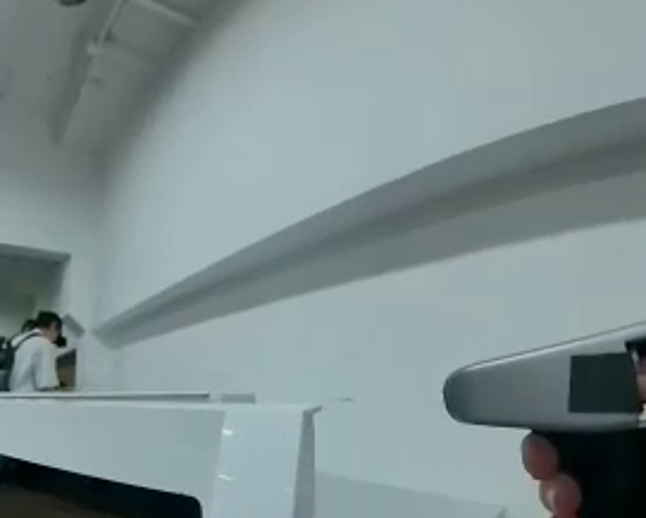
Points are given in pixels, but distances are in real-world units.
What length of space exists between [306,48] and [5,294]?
211.03 inches

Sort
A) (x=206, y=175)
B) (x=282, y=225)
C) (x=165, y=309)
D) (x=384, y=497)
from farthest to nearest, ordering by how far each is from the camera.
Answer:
(x=165, y=309)
(x=206, y=175)
(x=282, y=225)
(x=384, y=497)

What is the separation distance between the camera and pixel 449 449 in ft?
2.482

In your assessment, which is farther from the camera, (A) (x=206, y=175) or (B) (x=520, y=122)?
(A) (x=206, y=175)

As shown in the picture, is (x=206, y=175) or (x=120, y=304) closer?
(x=206, y=175)

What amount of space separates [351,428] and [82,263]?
8.555 feet

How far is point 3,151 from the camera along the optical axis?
225.5 centimetres

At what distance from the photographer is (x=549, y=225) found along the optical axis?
2.525 ft

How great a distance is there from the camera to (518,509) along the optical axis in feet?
2.023

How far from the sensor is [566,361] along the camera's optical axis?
117 millimetres

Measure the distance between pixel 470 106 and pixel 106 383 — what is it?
276.9 centimetres

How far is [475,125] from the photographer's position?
0.770 m

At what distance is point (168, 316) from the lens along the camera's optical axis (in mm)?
1826

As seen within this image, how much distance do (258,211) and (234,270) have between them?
323 mm

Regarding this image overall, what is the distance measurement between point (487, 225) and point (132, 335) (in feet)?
7.053

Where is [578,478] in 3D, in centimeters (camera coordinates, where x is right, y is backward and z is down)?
(11.7, -12.6, 8.5)

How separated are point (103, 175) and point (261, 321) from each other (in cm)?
243.5

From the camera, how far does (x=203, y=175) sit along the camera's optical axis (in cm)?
151.4

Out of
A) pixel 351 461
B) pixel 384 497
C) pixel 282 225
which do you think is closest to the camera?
pixel 384 497

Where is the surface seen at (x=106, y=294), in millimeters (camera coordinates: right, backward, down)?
(-1470, -2193, 180)

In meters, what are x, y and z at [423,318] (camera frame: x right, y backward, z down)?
(0.253, -0.904, 0.141)

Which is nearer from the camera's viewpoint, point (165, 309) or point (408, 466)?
point (408, 466)

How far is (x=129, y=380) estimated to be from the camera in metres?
2.057
